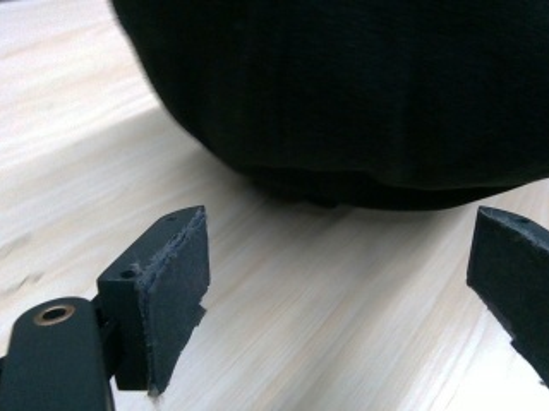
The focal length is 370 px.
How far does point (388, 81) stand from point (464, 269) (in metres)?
0.15

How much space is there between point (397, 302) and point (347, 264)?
3.4 centimetres

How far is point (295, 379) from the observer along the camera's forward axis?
6.61 inches

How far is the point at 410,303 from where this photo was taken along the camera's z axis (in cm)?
19.7

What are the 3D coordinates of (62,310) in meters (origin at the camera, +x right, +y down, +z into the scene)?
(-0.036, 0.018, 0.067)

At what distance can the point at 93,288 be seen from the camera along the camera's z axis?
7.58 inches

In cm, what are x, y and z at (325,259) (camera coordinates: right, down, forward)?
(2.9, 3.1, 21.3)

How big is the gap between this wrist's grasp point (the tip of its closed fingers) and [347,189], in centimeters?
8.6

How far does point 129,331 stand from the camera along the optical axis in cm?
7.0

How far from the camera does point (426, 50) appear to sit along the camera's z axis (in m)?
0.11

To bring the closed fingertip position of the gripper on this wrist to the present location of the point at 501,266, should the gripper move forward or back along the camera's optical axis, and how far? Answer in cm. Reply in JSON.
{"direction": "back", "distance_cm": 2.9}

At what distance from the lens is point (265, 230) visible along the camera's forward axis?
225mm

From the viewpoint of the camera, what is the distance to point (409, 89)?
11.7 cm

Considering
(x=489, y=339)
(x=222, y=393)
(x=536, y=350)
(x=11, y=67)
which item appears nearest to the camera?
(x=536, y=350)

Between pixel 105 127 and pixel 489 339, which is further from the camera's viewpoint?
pixel 105 127

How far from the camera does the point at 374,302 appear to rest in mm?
197

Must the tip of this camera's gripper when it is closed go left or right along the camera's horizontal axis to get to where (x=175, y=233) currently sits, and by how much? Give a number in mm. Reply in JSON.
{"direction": "left", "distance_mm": 41}

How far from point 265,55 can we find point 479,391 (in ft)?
0.58

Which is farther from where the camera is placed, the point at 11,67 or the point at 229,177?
the point at 11,67

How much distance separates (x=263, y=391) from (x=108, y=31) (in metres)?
0.37

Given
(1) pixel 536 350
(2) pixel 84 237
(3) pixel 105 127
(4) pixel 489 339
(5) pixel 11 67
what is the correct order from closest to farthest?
(1) pixel 536 350, (4) pixel 489 339, (2) pixel 84 237, (3) pixel 105 127, (5) pixel 11 67

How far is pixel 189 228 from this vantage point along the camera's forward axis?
0.294 ft

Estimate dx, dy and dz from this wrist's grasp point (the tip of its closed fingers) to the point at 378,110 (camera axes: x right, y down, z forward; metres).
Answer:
(0.015, -0.039, 0.010)

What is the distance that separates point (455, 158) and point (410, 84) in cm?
3.3

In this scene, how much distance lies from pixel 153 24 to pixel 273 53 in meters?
0.05

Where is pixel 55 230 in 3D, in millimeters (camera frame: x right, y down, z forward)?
(-119, 14, 214)

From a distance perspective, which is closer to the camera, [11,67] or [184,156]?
[184,156]
